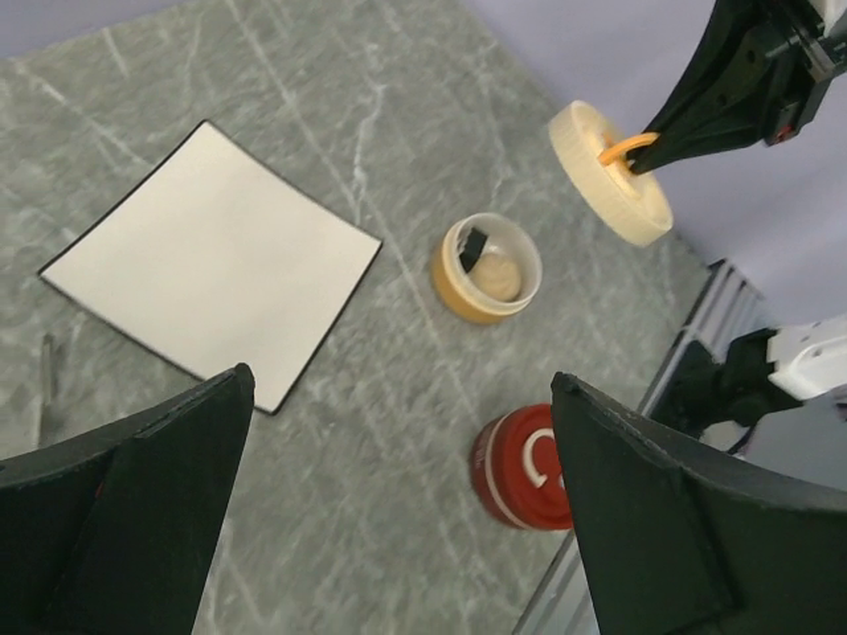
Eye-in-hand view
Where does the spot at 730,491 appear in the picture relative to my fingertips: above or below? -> below
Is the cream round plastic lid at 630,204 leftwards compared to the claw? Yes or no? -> no
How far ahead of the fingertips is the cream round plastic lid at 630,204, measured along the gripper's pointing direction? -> ~0.185 m
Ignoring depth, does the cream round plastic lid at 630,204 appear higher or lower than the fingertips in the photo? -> higher
